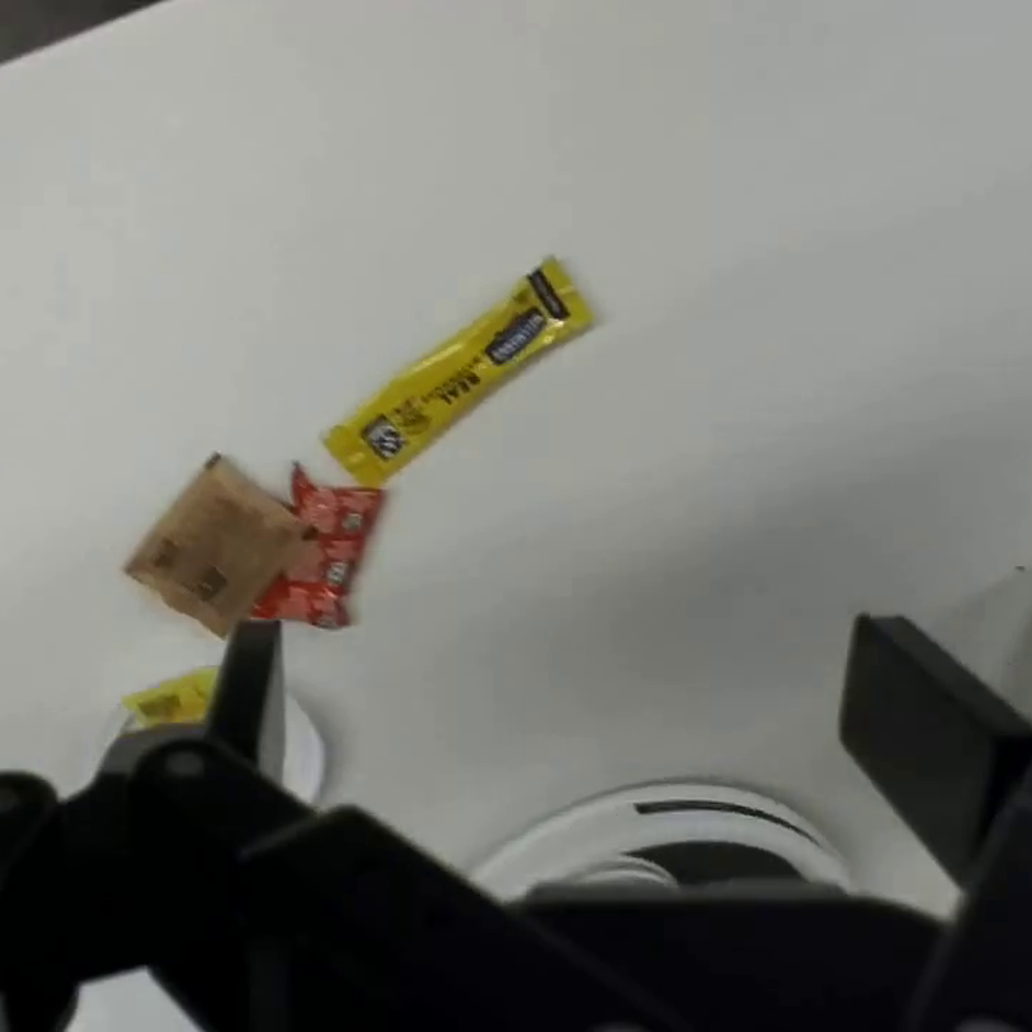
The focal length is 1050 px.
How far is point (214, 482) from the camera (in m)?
0.39
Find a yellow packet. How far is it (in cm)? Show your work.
Position in the image: (541, 317)
Edges: (344, 465), (575, 286)
Span in pixels = sqrt((575 - 344)^2 + (465 - 286)^2) = 292 px
Real span: about 10.8 cm
Distance = focal length * real span / span in pixels = 1050 * 10.8 / 292 = 38.8 cm
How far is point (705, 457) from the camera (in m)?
0.43
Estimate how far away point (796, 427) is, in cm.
43.0
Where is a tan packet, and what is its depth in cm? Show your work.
Position in the image: (228, 539)
Edges: (172, 607), (267, 492)
Span in pixels = sqrt((267 - 172)^2 + (607 - 492)^2) = 149 px
Real span: about 5.9 cm
Distance = focal length * real span / span in pixels = 1050 * 5.9 / 149 = 41.6 cm
